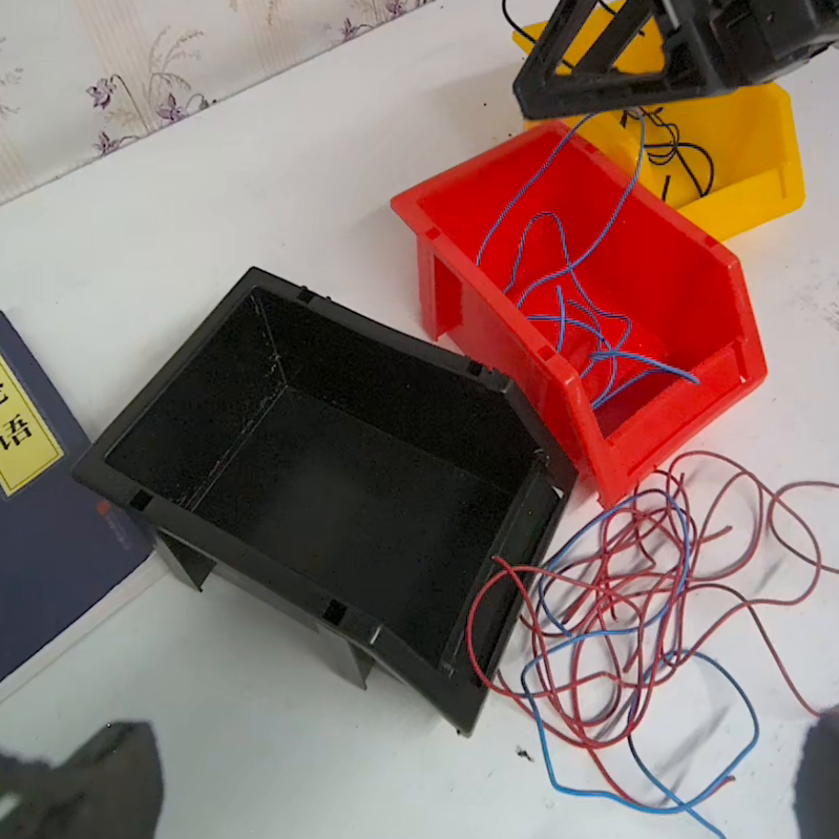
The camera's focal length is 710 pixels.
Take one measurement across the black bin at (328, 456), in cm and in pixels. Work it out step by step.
Real size ~ 11.9 cm
Opposite edges: (272, 600), (410, 337)
Apparent size = sqrt((410 - 272)**2 + (600 - 337)**2) = 297 px
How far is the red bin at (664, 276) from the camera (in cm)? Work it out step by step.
Real size ~ 18.6 cm
Opposite edges: (451, 169), (711, 420)
Apparent size = sqrt((711 - 451)**2 + (420 - 169)**2) = 361 px
Distance = focal length * real size / apparent size = 710 * 18.6 / 361 = 36.6 cm
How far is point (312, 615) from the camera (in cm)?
25.0
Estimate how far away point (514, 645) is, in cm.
32.2
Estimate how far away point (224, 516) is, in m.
0.350
